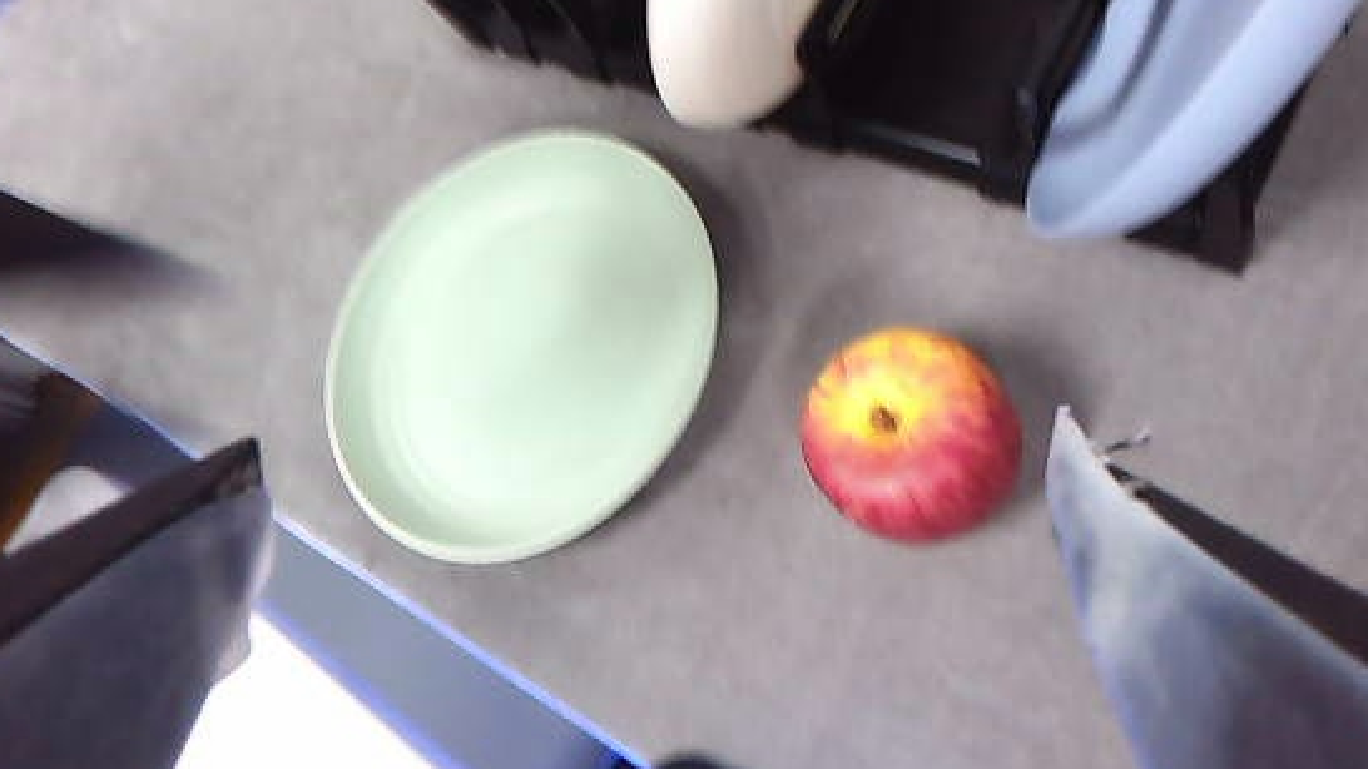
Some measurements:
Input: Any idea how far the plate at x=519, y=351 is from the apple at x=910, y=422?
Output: 0.21 meters.
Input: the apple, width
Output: 0.07 meters.
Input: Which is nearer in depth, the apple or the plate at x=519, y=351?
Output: The apple.
